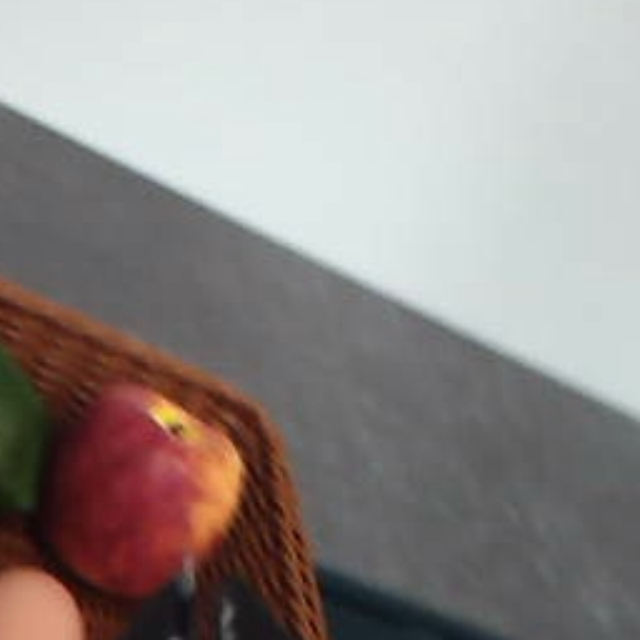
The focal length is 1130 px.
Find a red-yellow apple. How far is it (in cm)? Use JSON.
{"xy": [146, 481], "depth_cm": 39.2}
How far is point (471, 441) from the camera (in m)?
0.744
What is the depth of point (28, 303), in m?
0.451
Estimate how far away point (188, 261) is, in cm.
71.9
